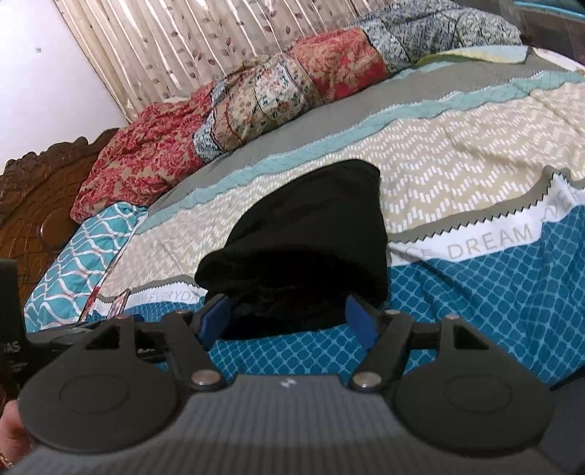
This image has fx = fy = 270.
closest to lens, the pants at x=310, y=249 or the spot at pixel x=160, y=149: the pants at x=310, y=249
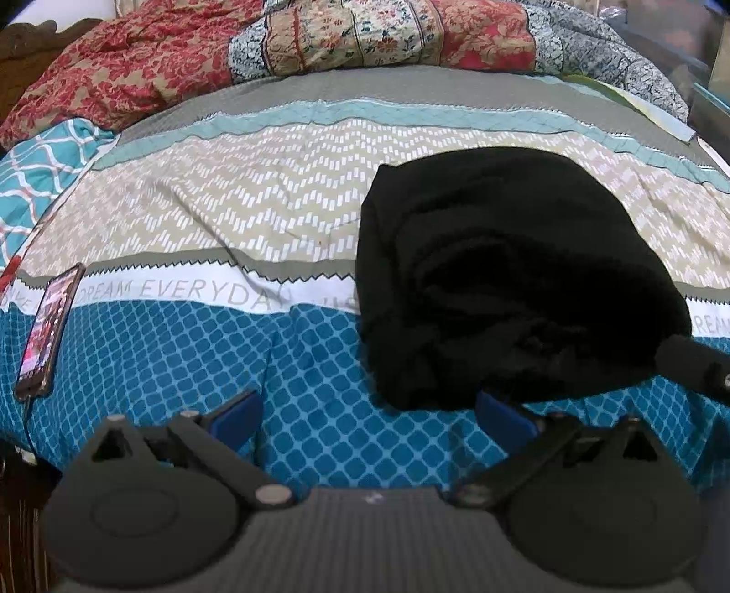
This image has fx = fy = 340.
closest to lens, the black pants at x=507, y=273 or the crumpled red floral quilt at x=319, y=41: the black pants
